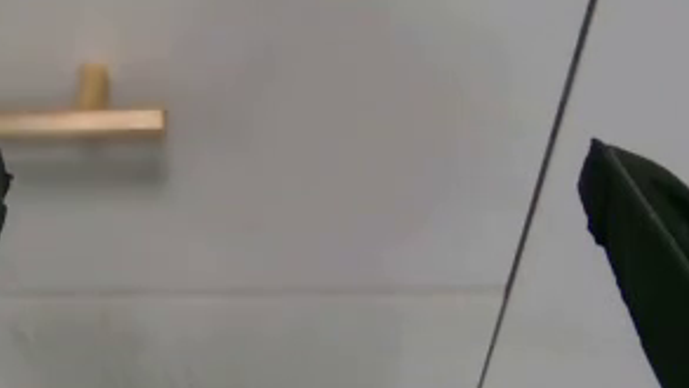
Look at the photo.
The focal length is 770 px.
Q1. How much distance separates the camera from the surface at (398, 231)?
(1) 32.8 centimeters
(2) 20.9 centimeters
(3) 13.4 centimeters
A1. 1

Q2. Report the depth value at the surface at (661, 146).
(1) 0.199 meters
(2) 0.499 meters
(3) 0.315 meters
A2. 3

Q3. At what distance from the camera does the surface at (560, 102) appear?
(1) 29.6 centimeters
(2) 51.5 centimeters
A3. 1

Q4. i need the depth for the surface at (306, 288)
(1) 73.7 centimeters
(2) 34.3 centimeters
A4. 2

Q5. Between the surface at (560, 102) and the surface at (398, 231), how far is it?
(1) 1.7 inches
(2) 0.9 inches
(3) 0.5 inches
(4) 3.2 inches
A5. 4

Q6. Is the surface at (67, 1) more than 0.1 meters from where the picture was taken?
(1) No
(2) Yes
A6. 2

